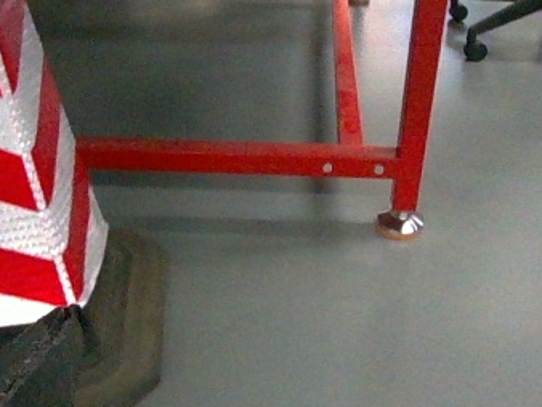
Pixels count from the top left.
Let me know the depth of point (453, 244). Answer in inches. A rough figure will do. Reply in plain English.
Point (453, 244) is at a depth of 41 inches.
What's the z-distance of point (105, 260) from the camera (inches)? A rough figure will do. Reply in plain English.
The estimated depth of point (105, 260) from the camera is 36 inches.
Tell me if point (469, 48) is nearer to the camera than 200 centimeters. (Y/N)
Y
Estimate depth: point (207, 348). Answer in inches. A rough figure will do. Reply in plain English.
The estimated depth of point (207, 348) from the camera is 34 inches.
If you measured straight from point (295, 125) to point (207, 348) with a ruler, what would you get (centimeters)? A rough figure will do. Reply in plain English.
Straight-line distance, point (295, 125) to point (207, 348): 66 centimeters.
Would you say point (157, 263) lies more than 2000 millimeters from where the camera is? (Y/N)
N
